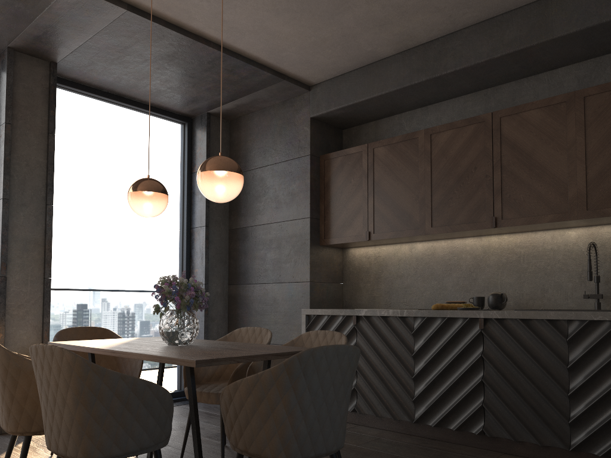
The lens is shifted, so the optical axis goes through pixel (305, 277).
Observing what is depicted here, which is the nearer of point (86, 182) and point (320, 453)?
point (320, 453)

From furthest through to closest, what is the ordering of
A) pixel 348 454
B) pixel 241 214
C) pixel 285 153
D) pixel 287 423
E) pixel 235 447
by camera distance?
pixel 241 214 > pixel 285 153 > pixel 348 454 > pixel 235 447 > pixel 287 423

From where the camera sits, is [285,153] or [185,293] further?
[285,153]

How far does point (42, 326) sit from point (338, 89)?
3243mm

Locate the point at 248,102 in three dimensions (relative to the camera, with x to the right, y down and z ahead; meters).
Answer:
(-0.57, -1.74, 5.27)

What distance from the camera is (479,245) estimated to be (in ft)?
14.1

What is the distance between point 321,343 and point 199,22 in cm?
253

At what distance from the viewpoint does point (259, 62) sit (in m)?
4.50

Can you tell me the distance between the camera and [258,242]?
5389 millimetres

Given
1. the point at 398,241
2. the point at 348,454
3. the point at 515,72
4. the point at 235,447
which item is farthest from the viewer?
the point at 398,241

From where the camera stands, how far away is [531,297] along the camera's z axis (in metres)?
3.99

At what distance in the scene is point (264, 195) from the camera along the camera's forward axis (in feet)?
17.6

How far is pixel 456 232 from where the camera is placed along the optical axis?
4069 mm

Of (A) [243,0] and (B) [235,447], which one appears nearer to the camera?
(B) [235,447]

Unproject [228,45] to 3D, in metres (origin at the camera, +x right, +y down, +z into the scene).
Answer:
(-0.62, -1.85, 4.20)

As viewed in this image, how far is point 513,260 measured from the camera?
13.4 feet

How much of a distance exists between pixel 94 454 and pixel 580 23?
3707 mm

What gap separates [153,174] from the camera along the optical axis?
17.6 feet

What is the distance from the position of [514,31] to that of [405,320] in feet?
7.20

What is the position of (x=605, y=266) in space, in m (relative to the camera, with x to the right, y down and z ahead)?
(2.09, -0.08, 3.66)

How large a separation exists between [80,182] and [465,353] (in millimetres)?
3650

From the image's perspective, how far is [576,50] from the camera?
12.0 ft

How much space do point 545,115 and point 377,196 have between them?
145cm
